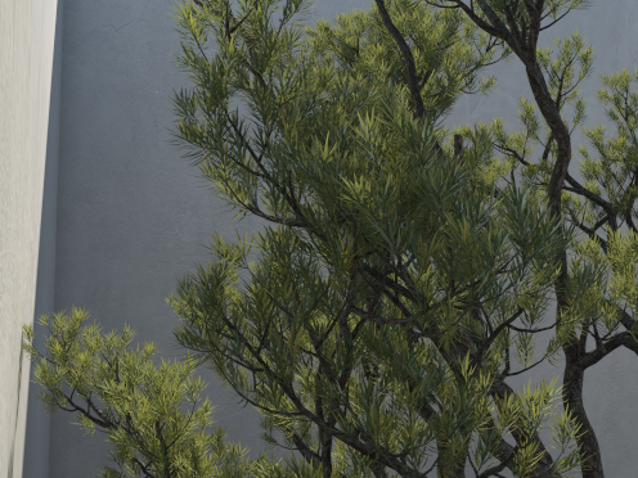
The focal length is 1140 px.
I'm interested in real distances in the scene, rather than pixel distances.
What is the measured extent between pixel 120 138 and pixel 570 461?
387 centimetres

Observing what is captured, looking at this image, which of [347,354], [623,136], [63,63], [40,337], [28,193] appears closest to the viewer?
[347,354]

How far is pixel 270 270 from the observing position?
110 centimetres

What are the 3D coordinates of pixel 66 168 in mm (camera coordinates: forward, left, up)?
(4772, 1051, 290)

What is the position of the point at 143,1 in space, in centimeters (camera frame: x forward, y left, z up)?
(483, 73, 99)

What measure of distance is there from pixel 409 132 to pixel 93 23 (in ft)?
13.2

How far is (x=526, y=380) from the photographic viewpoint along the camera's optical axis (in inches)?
205

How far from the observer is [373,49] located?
234cm

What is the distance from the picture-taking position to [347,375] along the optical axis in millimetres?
1106

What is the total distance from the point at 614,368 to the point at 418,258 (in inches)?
182

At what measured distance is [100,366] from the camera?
2.09 m

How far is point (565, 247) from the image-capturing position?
1121 mm

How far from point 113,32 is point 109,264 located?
966 millimetres

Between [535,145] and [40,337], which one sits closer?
[40,337]

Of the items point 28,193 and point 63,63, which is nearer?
point 28,193

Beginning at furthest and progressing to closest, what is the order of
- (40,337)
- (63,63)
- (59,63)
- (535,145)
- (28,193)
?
(535,145) > (63,63) > (59,63) > (40,337) > (28,193)

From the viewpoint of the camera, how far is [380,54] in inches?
92.8

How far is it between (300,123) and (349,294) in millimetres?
173

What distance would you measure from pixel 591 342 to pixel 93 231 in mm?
2319

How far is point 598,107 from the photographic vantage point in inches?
207

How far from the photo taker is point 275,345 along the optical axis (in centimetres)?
112

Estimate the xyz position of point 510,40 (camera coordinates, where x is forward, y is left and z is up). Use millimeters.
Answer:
(1604, -268, 278)

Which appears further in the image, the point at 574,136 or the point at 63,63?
the point at 574,136
